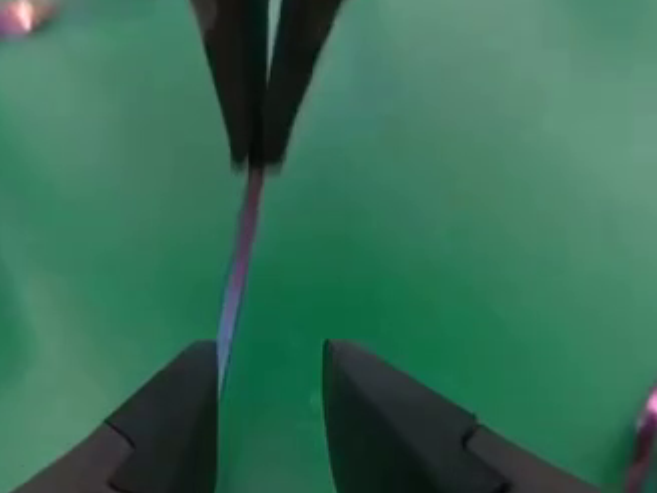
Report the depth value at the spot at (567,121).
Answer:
Somewhere near 227 mm.
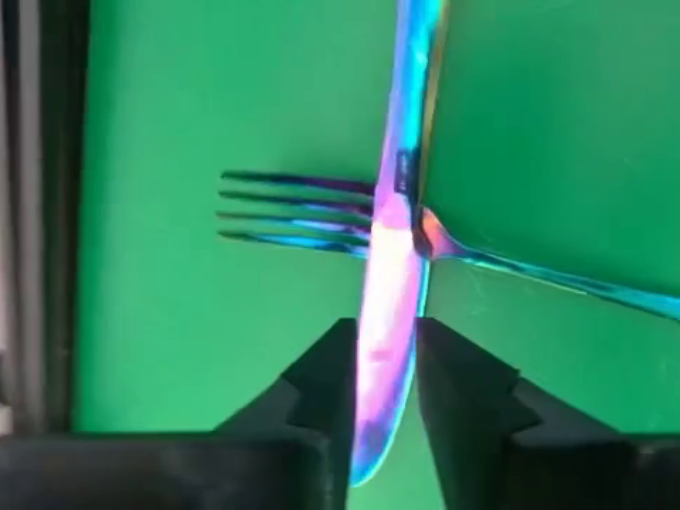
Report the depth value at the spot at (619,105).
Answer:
Somewhere near 109 mm.
